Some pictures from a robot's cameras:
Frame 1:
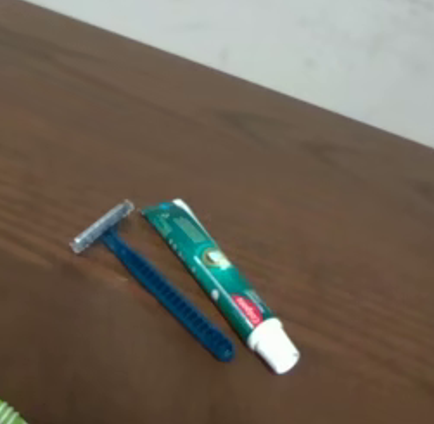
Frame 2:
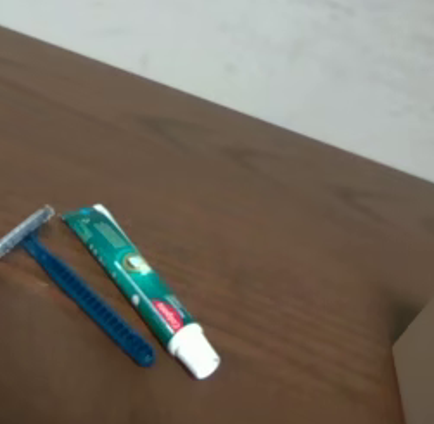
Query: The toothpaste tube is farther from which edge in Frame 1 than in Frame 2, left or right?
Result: left
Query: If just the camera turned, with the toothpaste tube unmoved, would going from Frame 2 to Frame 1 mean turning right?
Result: no
